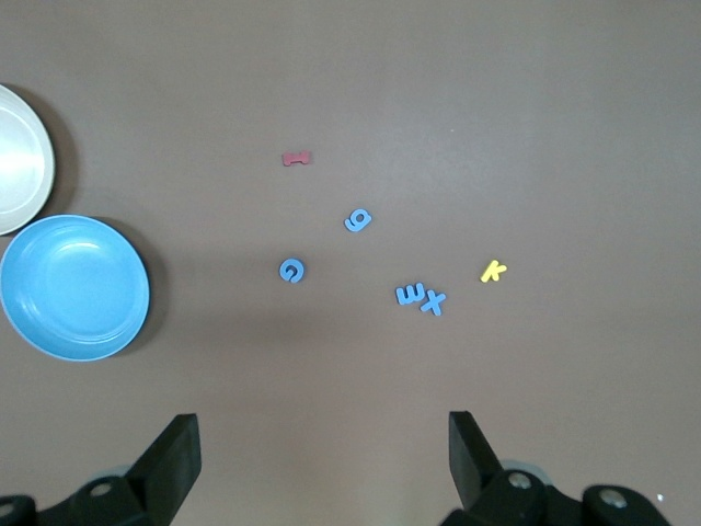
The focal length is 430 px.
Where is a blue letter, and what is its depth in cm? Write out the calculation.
Pixel: (412, 295)
Endpoints: (397, 297), (424, 290)
Apparent span = √((424 - 397)² + (297 - 290)²) = 28 px
Actual span ≈ 3.9 cm
Distance = focal length · actual span / apparent span = 430 · 3.9 / 28 = 59.9 cm
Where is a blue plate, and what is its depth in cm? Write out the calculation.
Pixel: (73, 282)
Endpoints: (74, 216), (74, 359)
Apparent span = 359 - 216 = 143 px
Actual span ≈ 19.3 cm
Distance = focal length · actual span / apparent span = 430 · 19.3 / 143 = 58.0 cm
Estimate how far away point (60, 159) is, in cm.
55.7
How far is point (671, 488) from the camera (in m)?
0.629
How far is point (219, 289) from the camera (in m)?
0.585
